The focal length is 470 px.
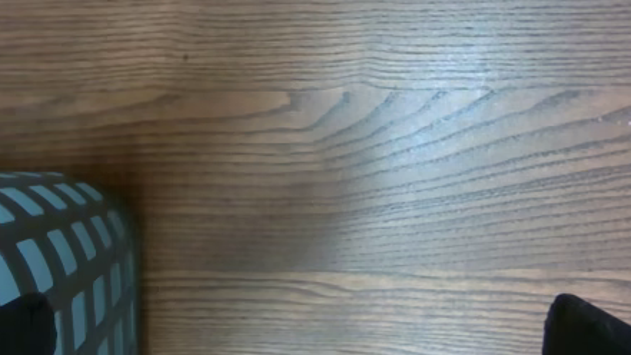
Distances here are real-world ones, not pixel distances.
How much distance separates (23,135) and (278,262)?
0.202 metres

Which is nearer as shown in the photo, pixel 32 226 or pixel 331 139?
pixel 32 226

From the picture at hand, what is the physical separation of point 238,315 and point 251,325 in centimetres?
1.2

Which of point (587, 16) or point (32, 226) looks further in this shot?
point (587, 16)

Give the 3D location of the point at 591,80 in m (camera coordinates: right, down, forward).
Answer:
(0.177, -0.062, 0.304)

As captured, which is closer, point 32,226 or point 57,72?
point 32,226

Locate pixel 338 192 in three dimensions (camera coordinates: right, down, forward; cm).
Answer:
(1.5, 1.0, 31.7)

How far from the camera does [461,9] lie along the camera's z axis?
300mm

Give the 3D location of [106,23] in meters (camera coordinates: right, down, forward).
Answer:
(-0.144, -0.105, 0.306)

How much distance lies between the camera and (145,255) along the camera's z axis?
1.071 feet

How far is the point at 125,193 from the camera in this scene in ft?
1.054

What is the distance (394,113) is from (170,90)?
15.2 cm

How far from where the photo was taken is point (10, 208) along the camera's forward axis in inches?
7.27

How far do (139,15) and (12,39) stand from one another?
0.094 meters

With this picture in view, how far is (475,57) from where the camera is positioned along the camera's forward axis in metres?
0.303

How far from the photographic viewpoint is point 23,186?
0.693ft

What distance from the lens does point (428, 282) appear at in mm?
324

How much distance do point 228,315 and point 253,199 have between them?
3.36 inches

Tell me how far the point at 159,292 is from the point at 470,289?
8.50 inches

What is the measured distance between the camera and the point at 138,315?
0.316 m

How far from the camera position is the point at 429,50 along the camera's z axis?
30.4 centimetres
